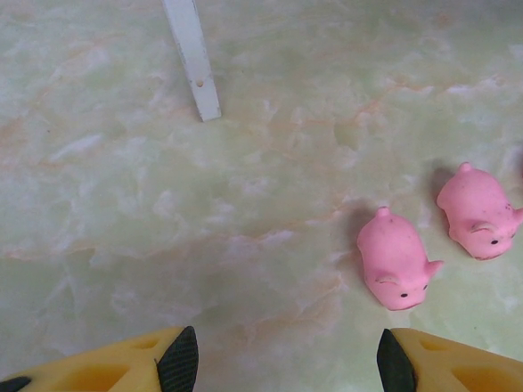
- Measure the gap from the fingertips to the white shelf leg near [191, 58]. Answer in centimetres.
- 12.5cm from the fingertips.
